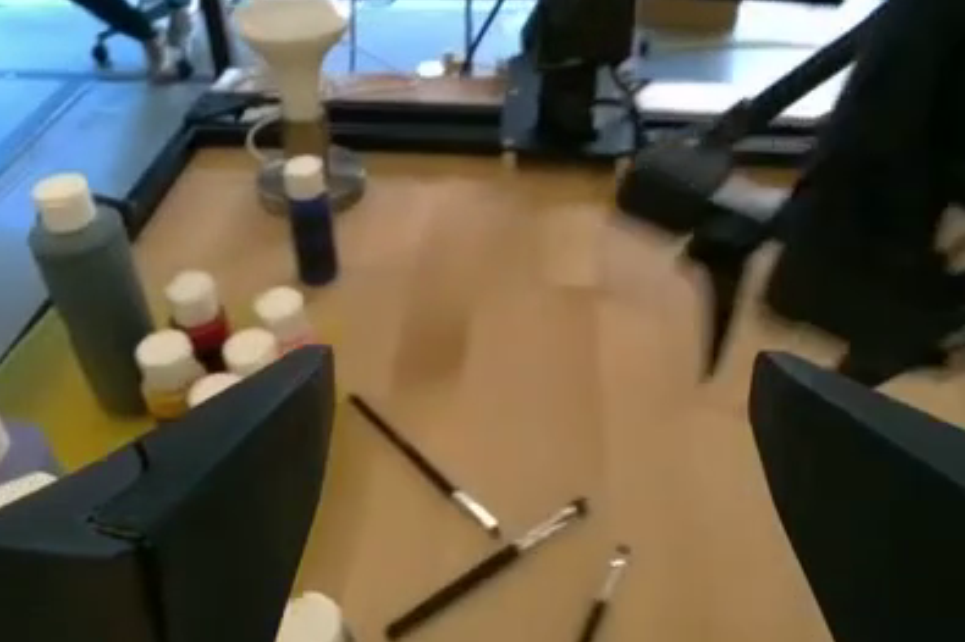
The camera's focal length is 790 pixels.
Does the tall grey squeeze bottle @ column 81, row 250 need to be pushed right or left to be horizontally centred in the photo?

right

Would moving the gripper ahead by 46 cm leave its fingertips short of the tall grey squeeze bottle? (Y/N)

N.

